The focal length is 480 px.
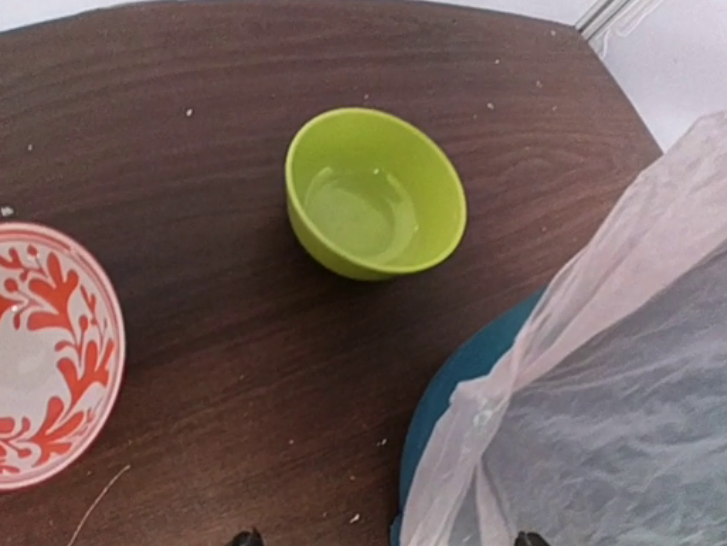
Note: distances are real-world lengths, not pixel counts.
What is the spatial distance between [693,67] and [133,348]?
77.6cm

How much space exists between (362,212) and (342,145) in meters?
0.05

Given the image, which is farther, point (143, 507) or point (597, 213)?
point (597, 213)

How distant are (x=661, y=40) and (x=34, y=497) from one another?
34.63 inches

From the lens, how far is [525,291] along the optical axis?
35.5 cm

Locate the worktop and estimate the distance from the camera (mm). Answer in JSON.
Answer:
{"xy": [201, 85], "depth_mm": 318}

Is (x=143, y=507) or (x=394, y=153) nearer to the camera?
(x=143, y=507)

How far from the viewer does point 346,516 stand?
0.24 metres

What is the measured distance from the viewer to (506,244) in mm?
367

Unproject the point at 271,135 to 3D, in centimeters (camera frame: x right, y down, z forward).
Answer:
(-6.5, -9.7, 32.2)

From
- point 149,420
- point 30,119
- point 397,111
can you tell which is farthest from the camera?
point 397,111

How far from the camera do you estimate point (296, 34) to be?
0.38m

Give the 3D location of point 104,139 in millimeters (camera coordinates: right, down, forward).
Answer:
(-168, -89, 273)

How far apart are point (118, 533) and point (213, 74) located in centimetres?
30.7

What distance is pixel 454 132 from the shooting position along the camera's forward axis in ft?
1.30

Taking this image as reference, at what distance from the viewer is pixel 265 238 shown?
0.29m

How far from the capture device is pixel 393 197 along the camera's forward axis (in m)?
0.32

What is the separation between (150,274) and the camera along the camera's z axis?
0.829 ft
